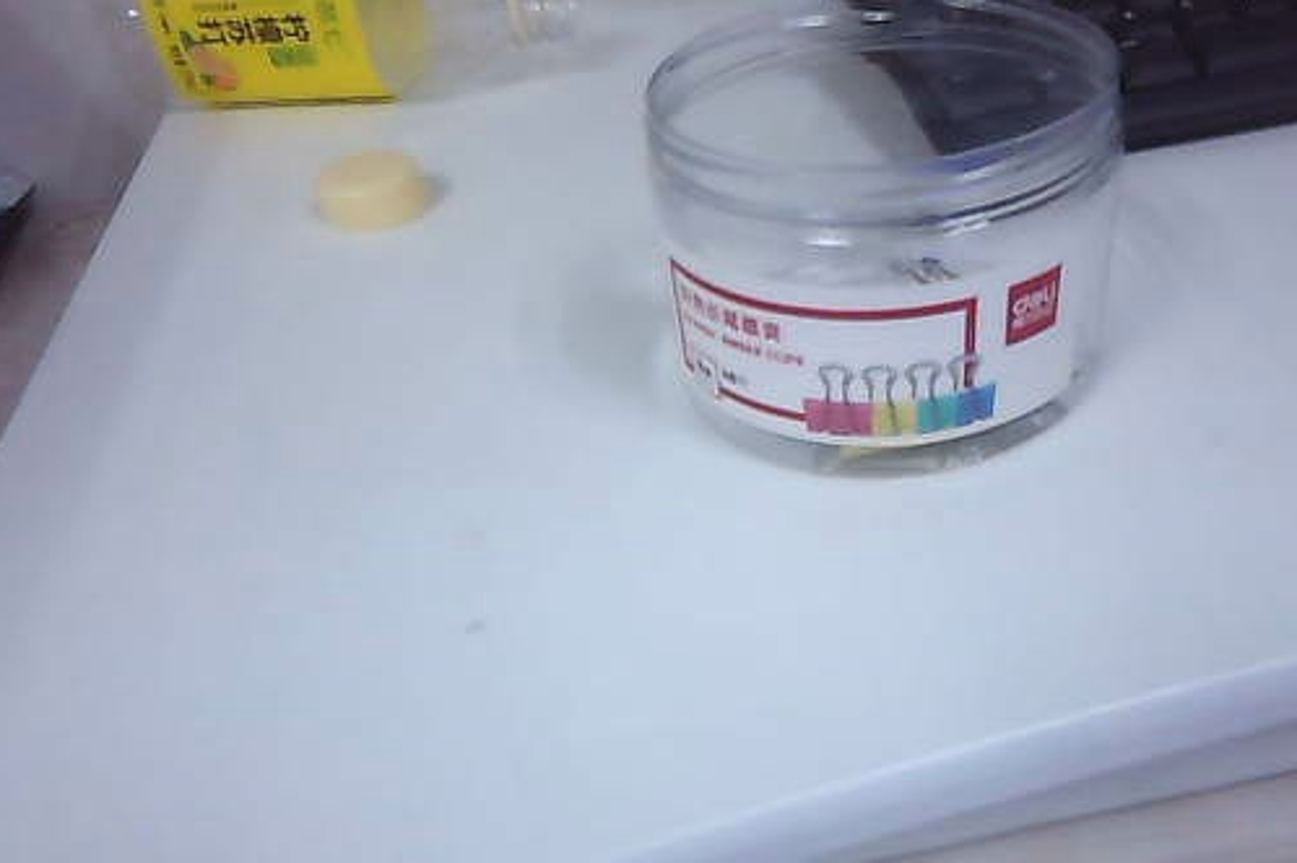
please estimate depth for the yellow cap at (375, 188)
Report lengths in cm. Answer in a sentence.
The distance between the lens and the yellow cap at (375, 188) is 36.8cm.
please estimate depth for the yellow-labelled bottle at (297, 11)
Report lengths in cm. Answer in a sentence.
The distance between the lens and the yellow-labelled bottle at (297, 11) is 42.6cm.
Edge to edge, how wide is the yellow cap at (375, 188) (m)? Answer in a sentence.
The real width of the yellow cap at (375, 188) is roughly 0.040m.
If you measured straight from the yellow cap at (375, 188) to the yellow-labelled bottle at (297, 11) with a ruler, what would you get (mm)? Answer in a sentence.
The distance from the yellow cap at (375, 188) to the yellow-labelled bottle at (297, 11) is 111mm.
